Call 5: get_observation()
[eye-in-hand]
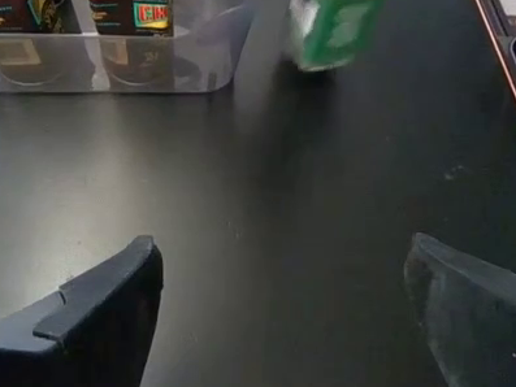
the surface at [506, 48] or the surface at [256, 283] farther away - The surface at [506, 48]
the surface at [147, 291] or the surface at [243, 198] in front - The surface at [147, 291]
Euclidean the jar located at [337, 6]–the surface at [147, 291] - 22.3 centimetres
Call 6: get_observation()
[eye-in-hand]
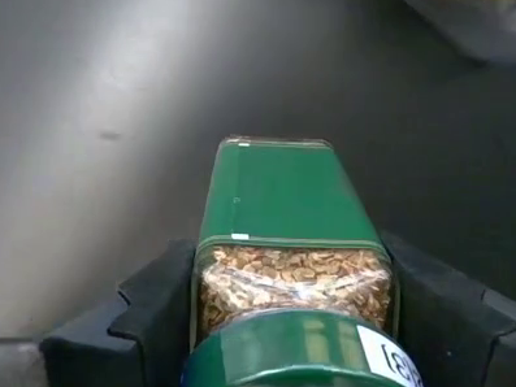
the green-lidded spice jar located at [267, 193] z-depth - 10.7 centimetres
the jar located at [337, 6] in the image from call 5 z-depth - 25.3 centimetres
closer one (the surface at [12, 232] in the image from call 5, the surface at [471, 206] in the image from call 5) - The surface at [12, 232] in the image from call 5
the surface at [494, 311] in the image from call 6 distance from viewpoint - 6.6 centimetres
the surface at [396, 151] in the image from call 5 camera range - 29.8 centimetres
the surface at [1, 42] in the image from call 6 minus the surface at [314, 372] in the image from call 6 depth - 16.2 centimetres
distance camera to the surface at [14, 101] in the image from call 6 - 23.2 centimetres
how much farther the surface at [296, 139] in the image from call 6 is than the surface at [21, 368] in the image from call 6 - 21.6 centimetres
